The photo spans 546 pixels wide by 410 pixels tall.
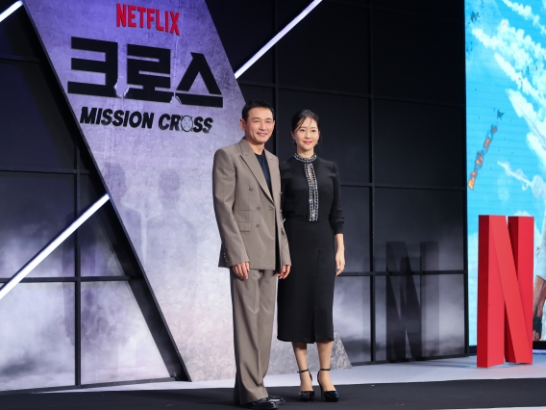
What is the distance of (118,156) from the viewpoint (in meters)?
5.98

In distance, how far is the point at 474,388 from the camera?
219 inches

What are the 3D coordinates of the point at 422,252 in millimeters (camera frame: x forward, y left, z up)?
(7476, -1278, -407)

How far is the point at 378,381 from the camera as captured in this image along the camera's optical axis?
5.99 metres

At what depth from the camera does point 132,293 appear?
612 centimetres

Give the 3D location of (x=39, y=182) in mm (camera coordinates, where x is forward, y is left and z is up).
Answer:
(5786, 1541, 149)

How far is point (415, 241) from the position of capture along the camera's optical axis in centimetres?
744

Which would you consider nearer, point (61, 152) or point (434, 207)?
point (61, 152)

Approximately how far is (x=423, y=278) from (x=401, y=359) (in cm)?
72

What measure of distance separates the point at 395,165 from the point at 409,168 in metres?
0.15

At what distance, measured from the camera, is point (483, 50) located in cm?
793

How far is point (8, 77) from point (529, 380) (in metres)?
4.04

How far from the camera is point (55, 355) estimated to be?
5.77 m

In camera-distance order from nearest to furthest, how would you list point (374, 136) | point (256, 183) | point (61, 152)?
point (256, 183), point (61, 152), point (374, 136)

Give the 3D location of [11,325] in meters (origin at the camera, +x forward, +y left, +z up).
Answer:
(5.61, 1.68, -0.77)

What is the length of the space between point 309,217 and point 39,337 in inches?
79.8

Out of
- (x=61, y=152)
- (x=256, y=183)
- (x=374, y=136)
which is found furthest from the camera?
(x=374, y=136)

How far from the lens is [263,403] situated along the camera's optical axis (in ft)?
15.0

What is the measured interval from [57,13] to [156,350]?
2403mm

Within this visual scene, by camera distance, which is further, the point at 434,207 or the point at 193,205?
the point at 434,207

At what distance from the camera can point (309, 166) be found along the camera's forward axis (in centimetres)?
508

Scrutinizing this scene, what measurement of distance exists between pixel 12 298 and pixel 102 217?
815 millimetres
